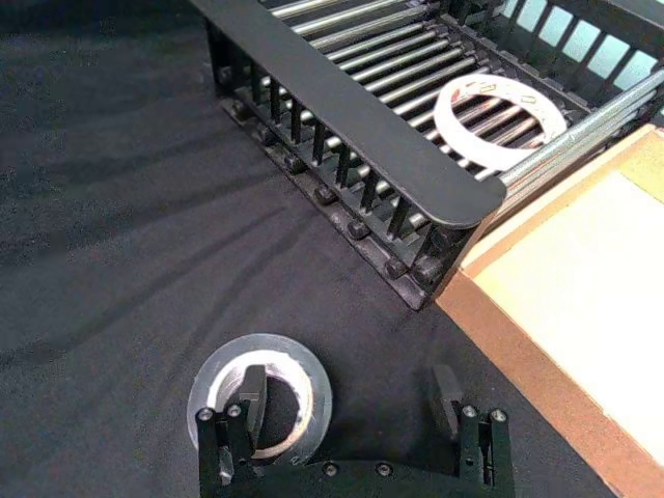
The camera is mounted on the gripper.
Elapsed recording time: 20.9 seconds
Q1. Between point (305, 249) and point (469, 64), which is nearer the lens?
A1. point (305, 249)

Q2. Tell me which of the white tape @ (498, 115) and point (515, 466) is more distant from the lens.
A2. the white tape @ (498, 115)

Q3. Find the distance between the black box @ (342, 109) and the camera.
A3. 0.179 m

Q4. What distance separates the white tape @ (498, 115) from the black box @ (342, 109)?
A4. 0.183 m

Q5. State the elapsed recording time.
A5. 20.9 seconds

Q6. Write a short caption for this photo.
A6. Gripper over a tape roll near a black rack

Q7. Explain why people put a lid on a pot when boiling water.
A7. A lid traps heat and steam, so the water boils faster.

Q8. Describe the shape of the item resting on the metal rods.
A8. It is a round ring with an open center.

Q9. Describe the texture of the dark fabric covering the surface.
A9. The dark fabric has soft wrinkles and folds running across it.

